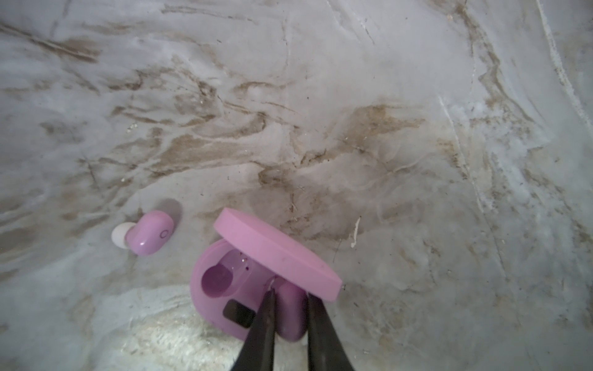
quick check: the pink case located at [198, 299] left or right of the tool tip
Left
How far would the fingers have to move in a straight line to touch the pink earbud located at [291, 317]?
About 8 mm
